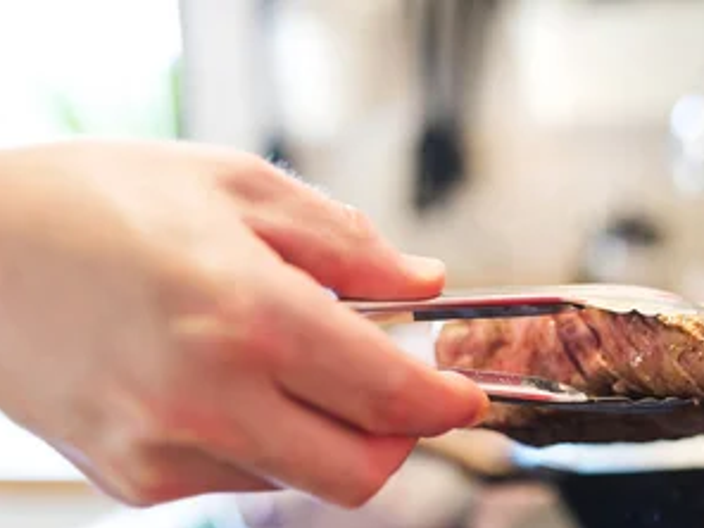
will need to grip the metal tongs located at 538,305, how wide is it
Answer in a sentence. I'd say 0.034m.
